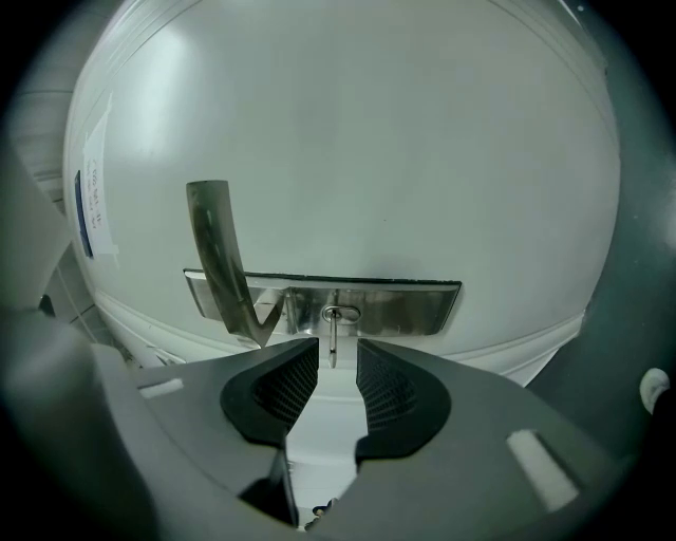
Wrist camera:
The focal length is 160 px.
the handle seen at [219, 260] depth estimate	8.5 centimetres
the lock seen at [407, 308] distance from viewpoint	15.3 centimetres
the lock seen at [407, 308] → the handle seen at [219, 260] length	16.5 centimetres
